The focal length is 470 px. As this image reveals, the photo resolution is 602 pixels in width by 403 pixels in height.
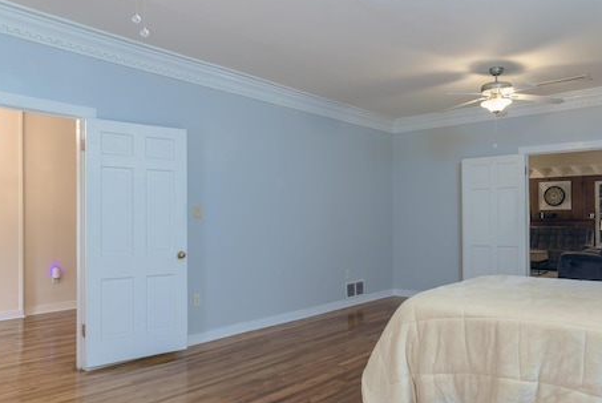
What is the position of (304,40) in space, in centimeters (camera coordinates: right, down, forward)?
(4, -133, 397)

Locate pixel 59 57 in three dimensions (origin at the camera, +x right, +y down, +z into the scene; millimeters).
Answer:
(-1850, -1103, 3883)

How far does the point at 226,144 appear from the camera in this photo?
4961 mm

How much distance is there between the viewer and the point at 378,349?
103 inches

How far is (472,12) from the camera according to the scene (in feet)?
11.0

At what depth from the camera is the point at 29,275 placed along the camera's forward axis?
6.30 m

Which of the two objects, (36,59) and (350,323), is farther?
(350,323)

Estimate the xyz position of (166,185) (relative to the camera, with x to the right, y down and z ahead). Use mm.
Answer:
(-1173, -136, 4301)

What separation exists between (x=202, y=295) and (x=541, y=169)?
8.62 m

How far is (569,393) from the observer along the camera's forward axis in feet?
6.46

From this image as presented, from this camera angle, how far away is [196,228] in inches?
183

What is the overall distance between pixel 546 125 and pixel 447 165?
1401mm

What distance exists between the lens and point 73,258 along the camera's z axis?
6.65 meters

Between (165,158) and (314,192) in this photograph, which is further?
(314,192)

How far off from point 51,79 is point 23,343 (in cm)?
261

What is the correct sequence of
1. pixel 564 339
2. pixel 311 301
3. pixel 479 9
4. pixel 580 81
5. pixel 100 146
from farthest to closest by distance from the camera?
pixel 311 301 > pixel 580 81 > pixel 100 146 > pixel 479 9 > pixel 564 339

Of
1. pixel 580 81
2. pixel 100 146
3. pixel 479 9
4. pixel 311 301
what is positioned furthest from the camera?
pixel 311 301

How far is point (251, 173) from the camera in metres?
5.17

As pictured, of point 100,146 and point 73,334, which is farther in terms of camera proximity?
point 73,334

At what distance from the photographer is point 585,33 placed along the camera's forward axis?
366 cm

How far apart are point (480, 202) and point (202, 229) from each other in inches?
140

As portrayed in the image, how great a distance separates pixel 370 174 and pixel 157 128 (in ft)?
10.9

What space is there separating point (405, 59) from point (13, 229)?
516cm
